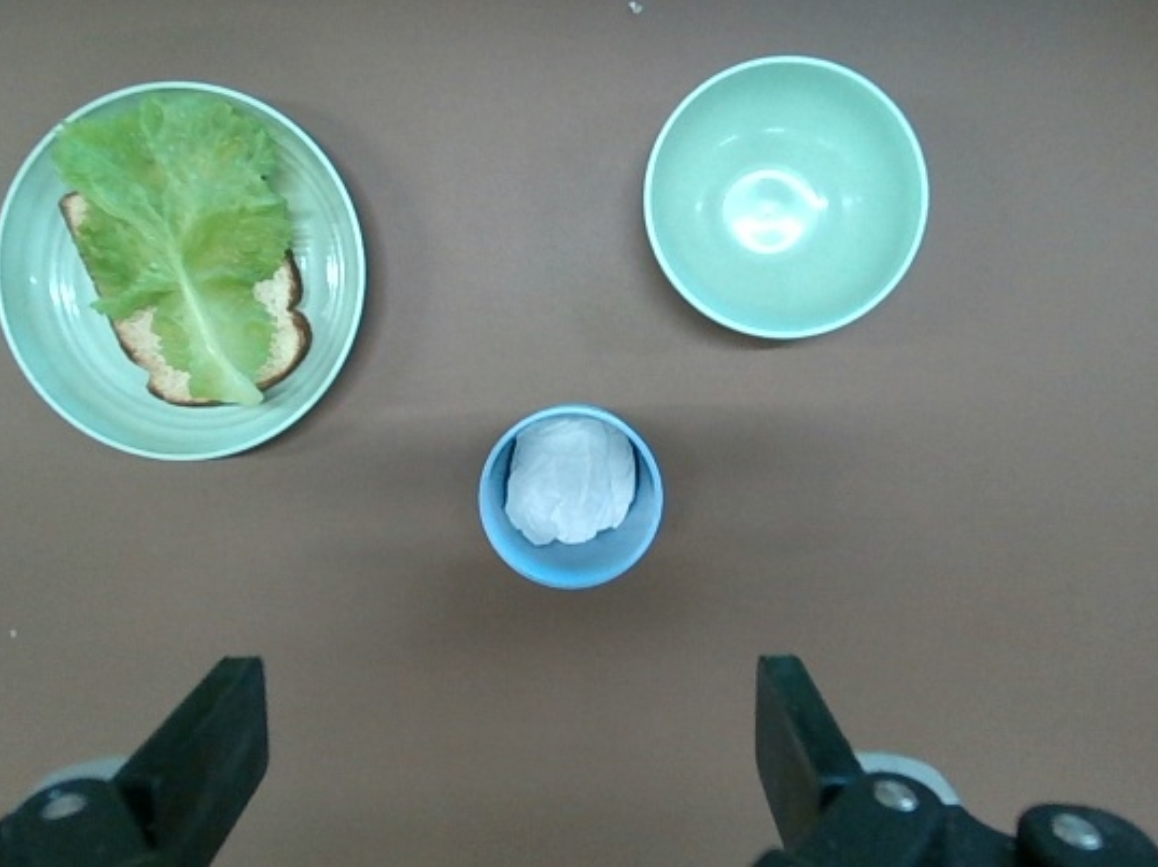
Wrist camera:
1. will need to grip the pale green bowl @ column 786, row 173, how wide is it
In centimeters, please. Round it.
The pale green bowl @ column 786, row 173: about 13 cm.
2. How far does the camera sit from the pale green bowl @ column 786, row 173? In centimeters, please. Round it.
Maybe 44 cm.
